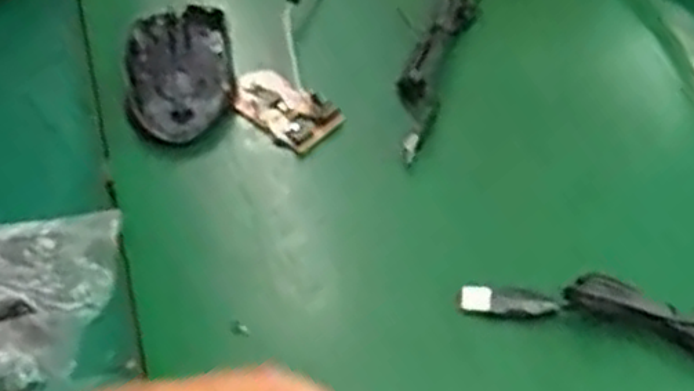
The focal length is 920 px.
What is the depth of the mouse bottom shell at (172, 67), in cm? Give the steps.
Opposite edges: (186, 5), (186, 146)
True size ≈ 8.5 cm
Apparent size = 146 - 5 = 141 px
Depth = focal length × true size / apparent size = 920 × 8.5 / 141 = 55.5 cm
